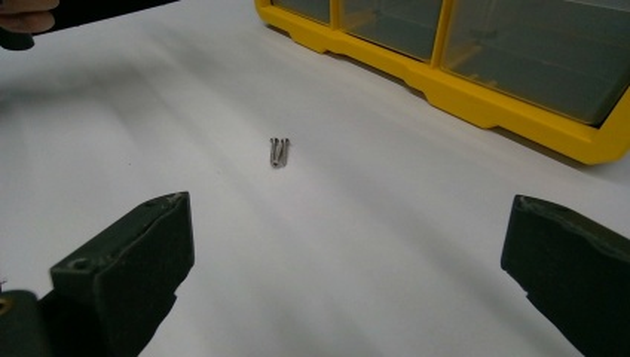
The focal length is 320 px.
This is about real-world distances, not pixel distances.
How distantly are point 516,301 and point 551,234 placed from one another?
3.83 inches

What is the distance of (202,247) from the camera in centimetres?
18.7

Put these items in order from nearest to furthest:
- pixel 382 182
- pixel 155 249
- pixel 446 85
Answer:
pixel 155 249 → pixel 382 182 → pixel 446 85

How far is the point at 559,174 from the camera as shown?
203mm

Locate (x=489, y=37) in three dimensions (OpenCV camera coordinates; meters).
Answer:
(0.119, -0.095, 0.218)

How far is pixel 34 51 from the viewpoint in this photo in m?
0.416

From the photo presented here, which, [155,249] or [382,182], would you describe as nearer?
[155,249]

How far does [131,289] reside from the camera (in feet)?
0.202

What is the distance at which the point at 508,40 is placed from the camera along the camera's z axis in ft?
0.688

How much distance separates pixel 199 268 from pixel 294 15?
12.11 inches

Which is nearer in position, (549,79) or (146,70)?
(549,79)

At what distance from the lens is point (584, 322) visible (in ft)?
0.224

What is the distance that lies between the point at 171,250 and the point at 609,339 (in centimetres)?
9.5

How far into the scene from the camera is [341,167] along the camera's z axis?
22.4 centimetres

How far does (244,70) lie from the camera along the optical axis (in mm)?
338

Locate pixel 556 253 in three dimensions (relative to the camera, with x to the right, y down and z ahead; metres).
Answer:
(0.055, 0.017, 0.073)

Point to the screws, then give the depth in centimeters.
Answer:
(278, 150), 23.9 centimeters

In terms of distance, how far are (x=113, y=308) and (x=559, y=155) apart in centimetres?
25.7
